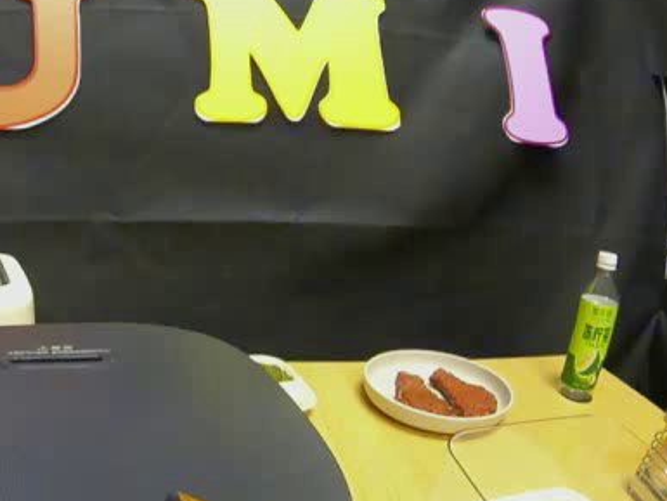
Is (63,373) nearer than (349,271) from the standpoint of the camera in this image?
Yes

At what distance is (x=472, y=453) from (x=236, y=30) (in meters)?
0.742

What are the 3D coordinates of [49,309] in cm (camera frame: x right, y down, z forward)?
(-43.0, 10.2, 75.7)

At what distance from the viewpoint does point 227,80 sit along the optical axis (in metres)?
0.831

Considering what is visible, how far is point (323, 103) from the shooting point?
35.24 inches

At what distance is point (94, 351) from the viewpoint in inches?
9.94

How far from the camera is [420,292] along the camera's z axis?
1.002m

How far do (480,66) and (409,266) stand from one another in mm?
437

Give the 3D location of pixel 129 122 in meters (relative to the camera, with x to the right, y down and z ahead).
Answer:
(-0.291, -0.223, 0.773)

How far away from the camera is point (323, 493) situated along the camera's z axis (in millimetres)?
173

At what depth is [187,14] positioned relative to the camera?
0.791m

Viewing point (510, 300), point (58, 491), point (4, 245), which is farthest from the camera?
point (510, 300)

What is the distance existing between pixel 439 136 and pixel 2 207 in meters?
0.742

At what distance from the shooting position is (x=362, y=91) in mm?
917

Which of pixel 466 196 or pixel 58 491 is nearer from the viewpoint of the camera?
pixel 58 491

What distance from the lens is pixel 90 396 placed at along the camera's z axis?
0.208m

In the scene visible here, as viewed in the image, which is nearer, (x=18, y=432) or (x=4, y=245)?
(x=18, y=432)

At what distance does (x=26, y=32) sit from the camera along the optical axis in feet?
2.243

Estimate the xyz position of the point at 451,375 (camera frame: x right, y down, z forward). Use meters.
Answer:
(0.175, 0.181, 0.746)

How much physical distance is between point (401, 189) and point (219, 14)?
0.433m

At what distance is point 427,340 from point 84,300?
24.54 inches

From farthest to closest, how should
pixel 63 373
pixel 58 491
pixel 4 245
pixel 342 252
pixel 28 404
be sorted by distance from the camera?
pixel 342 252 → pixel 4 245 → pixel 63 373 → pixel 28 404 → pixel 58 491

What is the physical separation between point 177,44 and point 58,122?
0.775 ft
